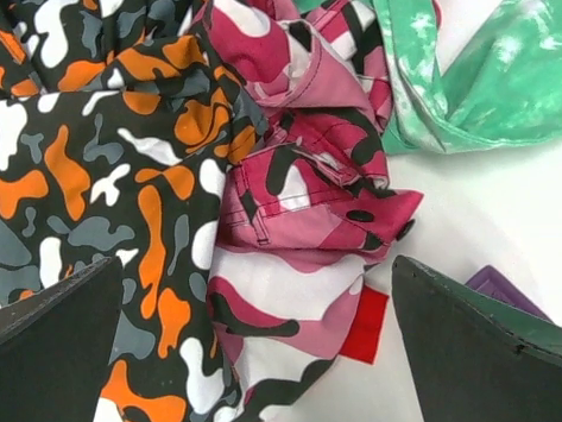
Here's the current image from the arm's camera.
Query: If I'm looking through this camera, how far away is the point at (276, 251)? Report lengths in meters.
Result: 0.305 meters
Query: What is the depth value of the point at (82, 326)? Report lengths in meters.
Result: 0.112 meters
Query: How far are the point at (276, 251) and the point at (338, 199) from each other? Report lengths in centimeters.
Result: 5.6 centimeters
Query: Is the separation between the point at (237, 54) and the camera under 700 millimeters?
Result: Yes
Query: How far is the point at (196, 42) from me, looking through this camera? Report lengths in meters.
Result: 0.309 meters
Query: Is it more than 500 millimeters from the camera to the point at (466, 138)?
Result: No
